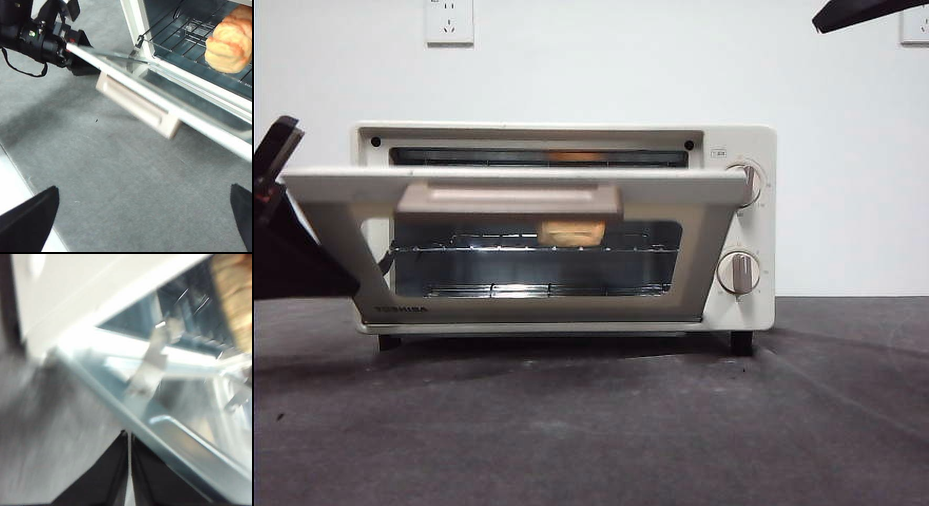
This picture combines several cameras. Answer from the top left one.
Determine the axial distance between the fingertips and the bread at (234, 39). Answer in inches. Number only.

8.7

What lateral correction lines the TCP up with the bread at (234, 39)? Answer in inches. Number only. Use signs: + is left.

-4.2

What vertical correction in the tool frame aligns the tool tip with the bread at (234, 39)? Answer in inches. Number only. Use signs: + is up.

2.6

